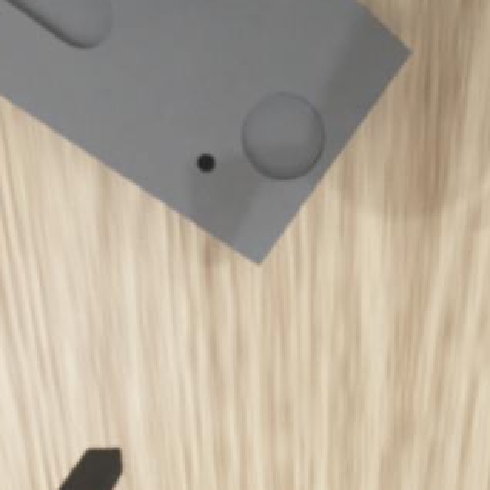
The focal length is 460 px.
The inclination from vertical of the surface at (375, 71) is 90 deg.
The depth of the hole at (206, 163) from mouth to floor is 10 mm.
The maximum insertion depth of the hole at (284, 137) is 4 mm.
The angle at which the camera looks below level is 76 deg.
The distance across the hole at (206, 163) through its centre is 7 mm.
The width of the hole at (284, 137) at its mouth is 31 mm.
